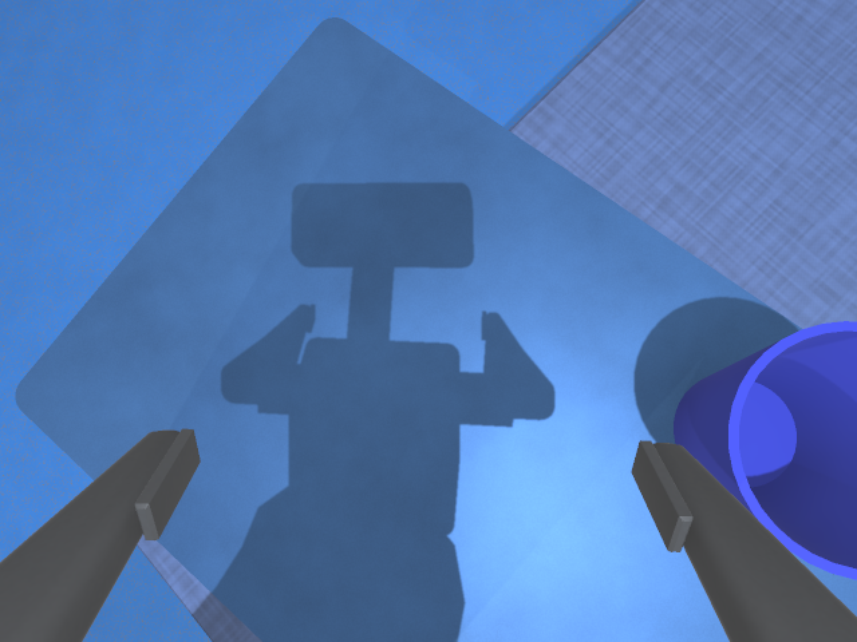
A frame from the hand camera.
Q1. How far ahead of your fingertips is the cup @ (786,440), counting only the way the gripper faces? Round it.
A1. approximately 12cm

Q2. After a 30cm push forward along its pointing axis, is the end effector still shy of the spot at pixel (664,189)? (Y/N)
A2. N

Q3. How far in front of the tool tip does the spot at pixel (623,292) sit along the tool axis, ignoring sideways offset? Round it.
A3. approximately 16cm

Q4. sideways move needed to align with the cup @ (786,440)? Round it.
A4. right 15cm

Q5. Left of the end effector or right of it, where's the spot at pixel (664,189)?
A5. right

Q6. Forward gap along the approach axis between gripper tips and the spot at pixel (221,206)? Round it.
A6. approximately 21cm

